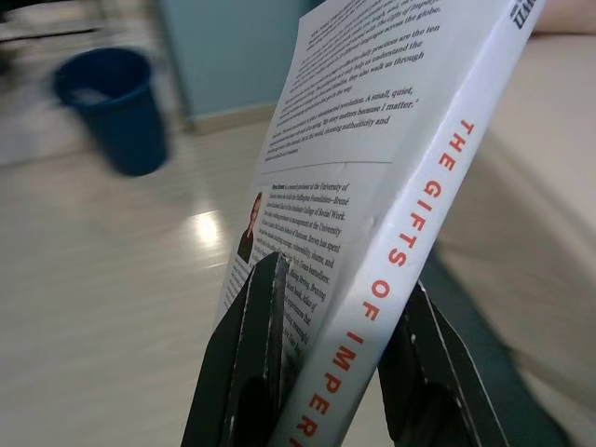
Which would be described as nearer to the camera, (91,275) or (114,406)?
(114,406)

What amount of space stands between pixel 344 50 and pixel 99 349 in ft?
2.815

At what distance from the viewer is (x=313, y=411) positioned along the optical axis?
6.8cm

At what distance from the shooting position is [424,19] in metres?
0.105

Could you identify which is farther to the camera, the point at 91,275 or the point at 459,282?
the point at 91,275

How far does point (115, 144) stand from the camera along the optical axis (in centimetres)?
97.6

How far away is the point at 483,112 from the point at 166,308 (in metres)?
0.862

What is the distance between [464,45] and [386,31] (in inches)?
1.94

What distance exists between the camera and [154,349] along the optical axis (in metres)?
0.802

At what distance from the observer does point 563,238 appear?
0.451 m

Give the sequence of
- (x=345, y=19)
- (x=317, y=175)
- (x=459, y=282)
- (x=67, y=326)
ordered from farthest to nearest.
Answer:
(x=67, y=326), (x=459, y=282), (x=345, y=19), (x=317, y=175)

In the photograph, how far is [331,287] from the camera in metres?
0.080

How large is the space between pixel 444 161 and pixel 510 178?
0.515 m

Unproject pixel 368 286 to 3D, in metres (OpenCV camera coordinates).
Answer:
(0.012, 0.011, 0.069)

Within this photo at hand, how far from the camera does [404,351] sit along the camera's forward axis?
0.069m

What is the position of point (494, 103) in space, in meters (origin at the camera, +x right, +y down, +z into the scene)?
(0.038, -0.024, 0.076)

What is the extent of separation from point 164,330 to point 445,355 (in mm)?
843

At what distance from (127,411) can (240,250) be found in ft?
2.438

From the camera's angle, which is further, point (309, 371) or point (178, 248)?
point (178, 248)

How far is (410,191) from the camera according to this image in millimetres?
71

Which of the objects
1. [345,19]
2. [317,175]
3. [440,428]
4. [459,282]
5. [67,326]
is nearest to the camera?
[440,428]

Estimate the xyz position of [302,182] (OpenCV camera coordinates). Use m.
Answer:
(0.000, -0.016, 0.138)

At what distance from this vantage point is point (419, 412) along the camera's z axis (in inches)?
2.55
